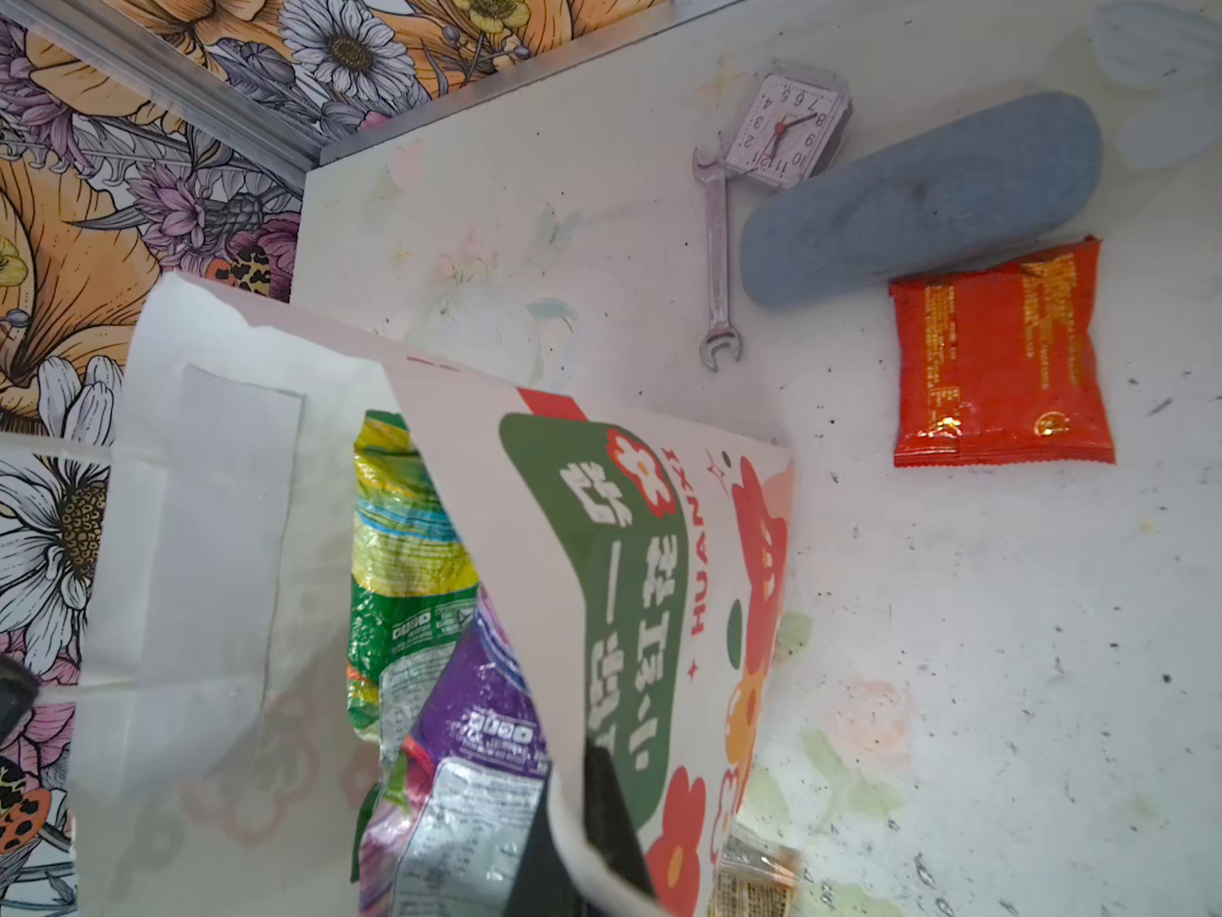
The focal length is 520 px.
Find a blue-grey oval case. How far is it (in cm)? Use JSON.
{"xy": [961, 191], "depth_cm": 25.1}
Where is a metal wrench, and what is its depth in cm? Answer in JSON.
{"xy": [710, 175], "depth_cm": 35.1}
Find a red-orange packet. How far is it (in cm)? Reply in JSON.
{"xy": [1003, 400], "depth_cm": 25.1}
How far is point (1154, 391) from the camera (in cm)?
23.5
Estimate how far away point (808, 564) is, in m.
0.303
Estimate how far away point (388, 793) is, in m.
0.130
